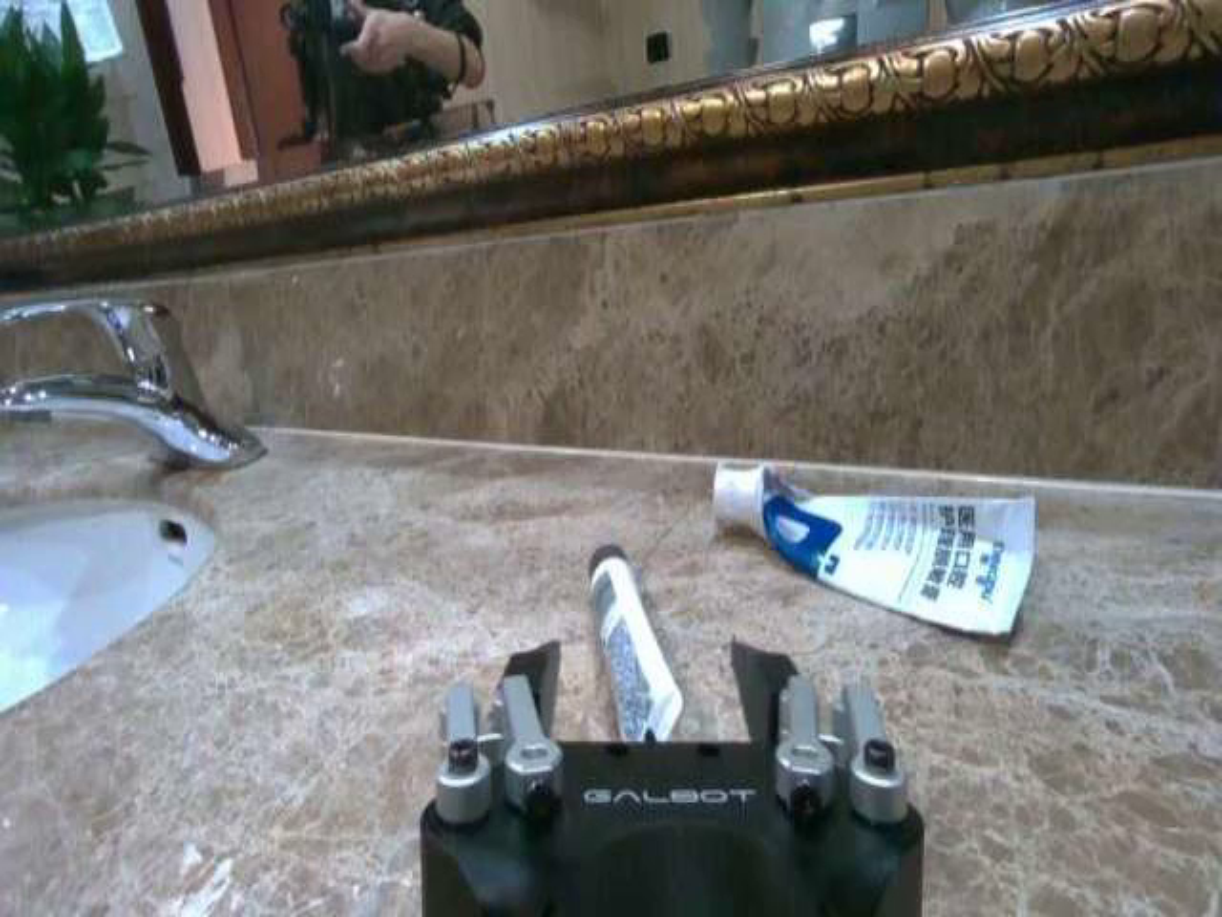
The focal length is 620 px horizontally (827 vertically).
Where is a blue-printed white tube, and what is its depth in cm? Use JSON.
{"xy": [894, 549], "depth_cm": 28.9}
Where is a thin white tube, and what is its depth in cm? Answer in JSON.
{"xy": [627, 640], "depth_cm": 23.7}
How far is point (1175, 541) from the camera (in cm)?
28.5
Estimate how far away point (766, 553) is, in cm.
32.5
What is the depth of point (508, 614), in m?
0.309
